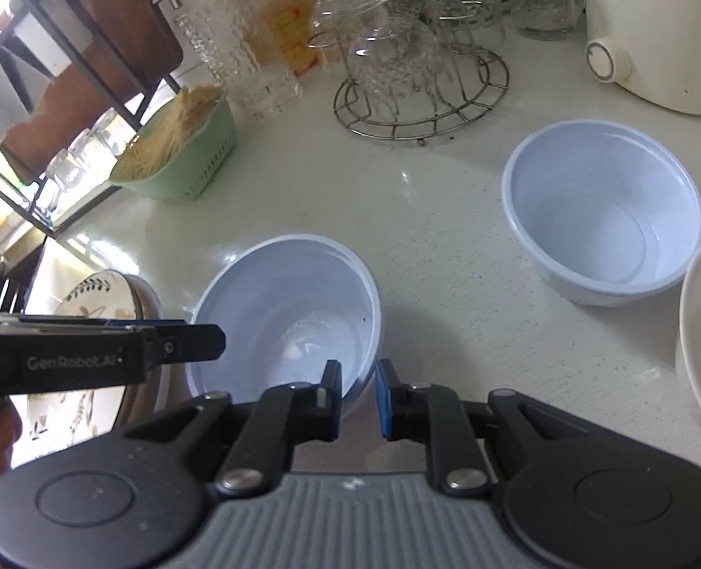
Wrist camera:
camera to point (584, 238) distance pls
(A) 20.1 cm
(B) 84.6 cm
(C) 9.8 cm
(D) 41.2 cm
(A) 20.1 cm
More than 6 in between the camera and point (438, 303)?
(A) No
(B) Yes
(B) Yes
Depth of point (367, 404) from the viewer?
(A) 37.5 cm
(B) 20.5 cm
(B) 20.5 cm
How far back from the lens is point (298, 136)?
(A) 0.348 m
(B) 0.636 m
(A) 0.348 m
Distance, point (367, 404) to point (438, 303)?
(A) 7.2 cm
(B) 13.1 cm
(A) 7.2 cm
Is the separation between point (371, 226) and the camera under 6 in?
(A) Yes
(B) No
(B) No
